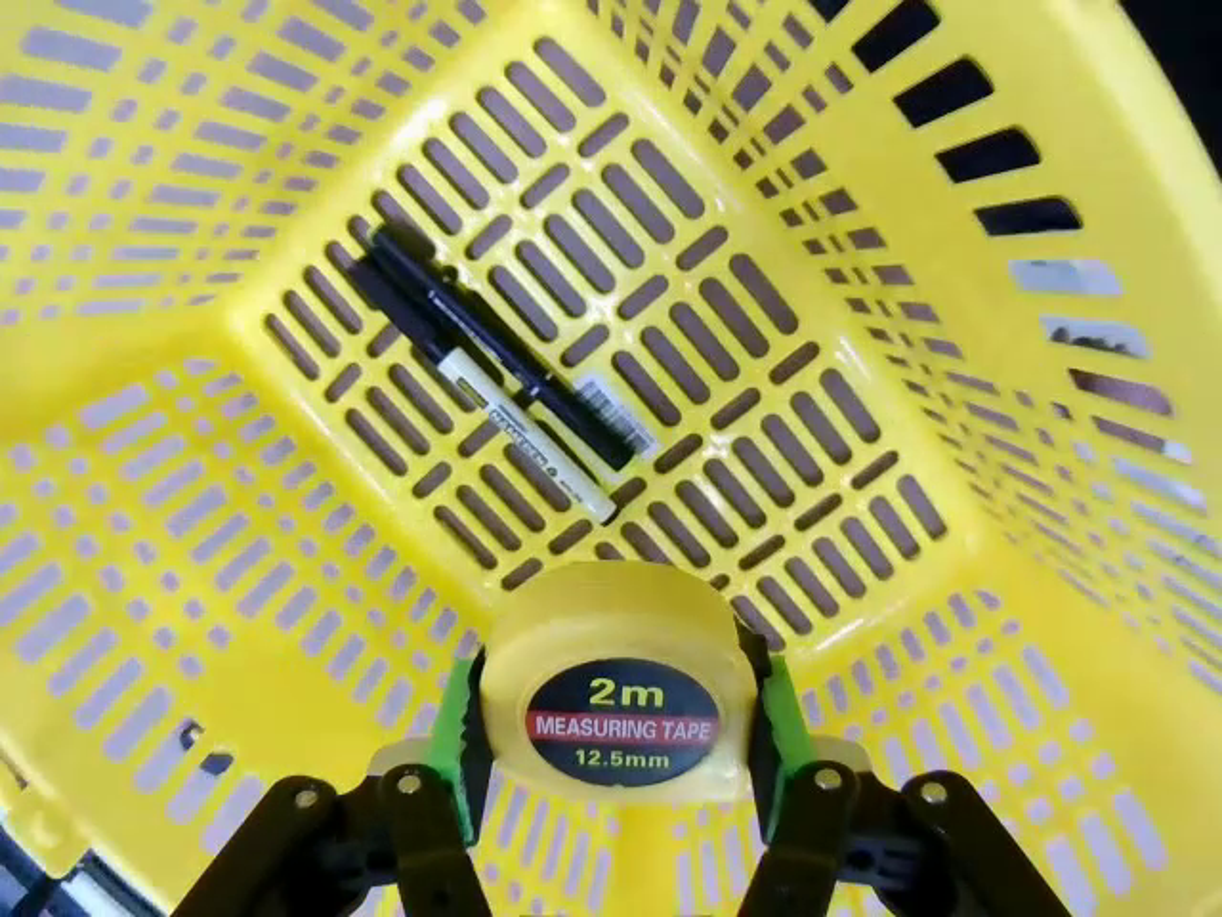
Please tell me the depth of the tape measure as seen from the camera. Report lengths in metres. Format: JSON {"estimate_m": 0.119}
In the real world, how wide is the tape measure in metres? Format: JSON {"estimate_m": 0.049}
